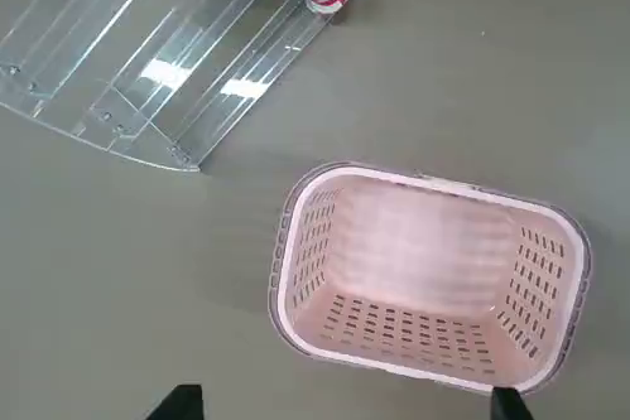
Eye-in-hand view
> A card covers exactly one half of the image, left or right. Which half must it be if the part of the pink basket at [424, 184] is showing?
Left
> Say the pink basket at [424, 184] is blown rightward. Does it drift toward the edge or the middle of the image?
The edge
